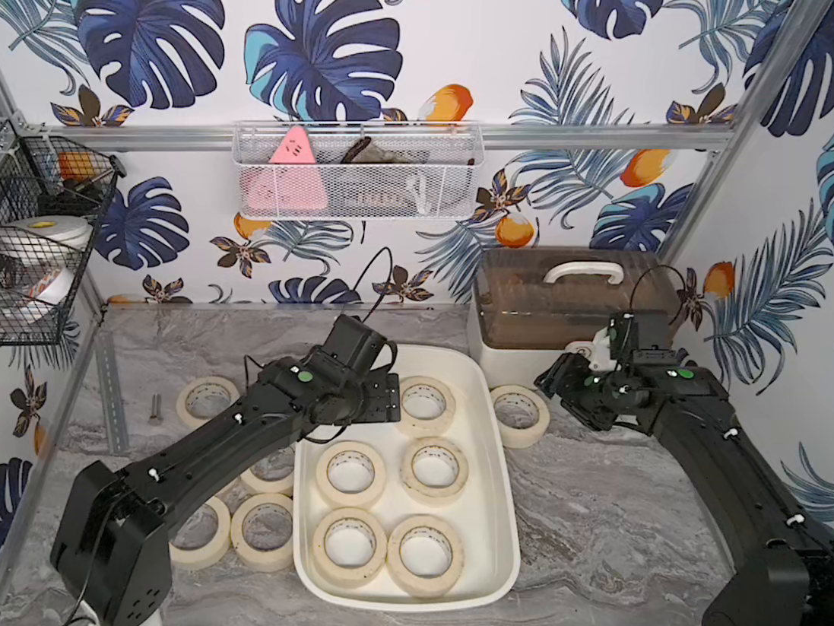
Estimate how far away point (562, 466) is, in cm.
99.6
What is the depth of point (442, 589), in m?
0.84
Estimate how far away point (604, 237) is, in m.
1.12
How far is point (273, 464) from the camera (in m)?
1.00
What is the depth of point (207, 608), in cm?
84.3
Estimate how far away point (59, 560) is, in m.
0.49
